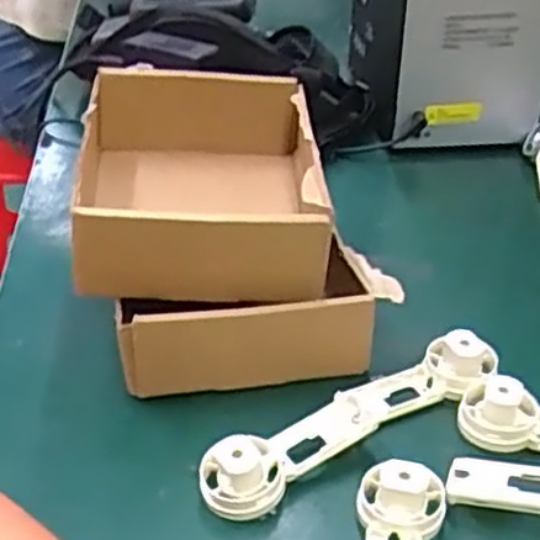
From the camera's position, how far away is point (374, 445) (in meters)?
0.438

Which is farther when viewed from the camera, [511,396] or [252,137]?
[252,137]

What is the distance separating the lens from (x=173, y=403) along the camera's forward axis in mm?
470

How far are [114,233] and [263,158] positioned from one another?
17.5 cm

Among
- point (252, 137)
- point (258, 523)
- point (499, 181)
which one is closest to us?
point (258, 523)

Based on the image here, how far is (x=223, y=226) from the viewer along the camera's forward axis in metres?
0.432

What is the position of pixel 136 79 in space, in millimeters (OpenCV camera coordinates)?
(-82, -116, 551)

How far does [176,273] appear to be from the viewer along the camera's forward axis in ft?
1.474

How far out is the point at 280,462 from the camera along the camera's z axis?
1.359 feet

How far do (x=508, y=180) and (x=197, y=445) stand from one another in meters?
0.389

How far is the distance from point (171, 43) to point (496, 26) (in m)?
0.256

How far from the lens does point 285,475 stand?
0.409m

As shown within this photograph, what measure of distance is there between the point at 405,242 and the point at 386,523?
270 mm

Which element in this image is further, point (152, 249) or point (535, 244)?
point (535, 244)

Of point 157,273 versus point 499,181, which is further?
point 499,181

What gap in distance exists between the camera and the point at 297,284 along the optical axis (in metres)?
0.454

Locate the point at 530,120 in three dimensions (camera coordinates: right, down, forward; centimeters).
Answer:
(21.5, -12.2, 73.2)

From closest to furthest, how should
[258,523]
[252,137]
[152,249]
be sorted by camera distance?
1. [258,523]
2. [152,249]
3. [252,137]

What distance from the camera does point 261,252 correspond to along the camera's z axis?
442 millimetres

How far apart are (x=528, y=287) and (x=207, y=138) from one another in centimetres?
23.0

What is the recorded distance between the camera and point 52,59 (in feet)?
3.993

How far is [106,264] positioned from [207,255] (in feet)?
0.170

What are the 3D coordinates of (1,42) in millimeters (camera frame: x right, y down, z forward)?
(-368, -310, 1234)
